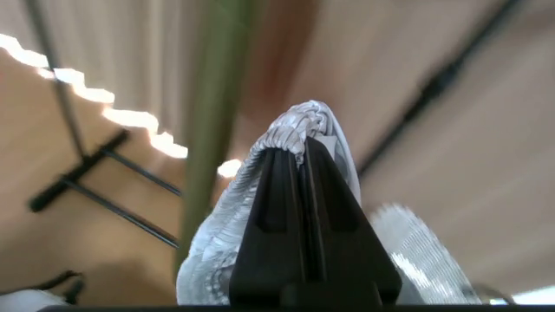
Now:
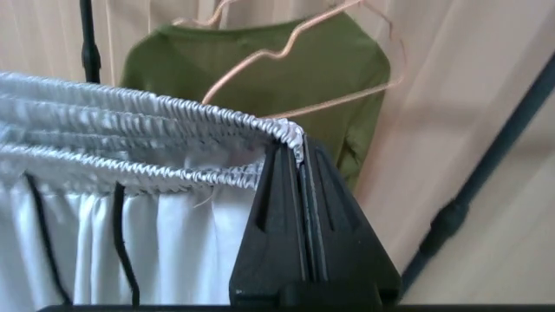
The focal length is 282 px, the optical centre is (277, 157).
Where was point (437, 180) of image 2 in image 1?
[429, 62]
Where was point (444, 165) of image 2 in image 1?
[441, 43]
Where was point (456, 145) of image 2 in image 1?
[461, 18]
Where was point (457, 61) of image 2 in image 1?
out of view
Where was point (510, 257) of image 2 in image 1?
[476, 146]
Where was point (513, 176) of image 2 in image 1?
[509, 60]
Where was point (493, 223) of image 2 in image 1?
[472, 111]
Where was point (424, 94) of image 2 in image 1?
out of view
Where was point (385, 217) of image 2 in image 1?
[367, 101]
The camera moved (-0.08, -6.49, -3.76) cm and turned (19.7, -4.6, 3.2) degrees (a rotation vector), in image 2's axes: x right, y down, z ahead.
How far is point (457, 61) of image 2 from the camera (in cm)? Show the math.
Same point in image 1: out of view, so can't triangulate
Estimated depth: about 49.7 cm
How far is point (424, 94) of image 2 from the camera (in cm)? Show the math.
Same point in image 1: out of view, so can't triangulate
Estimated depth: about 54.1 cm
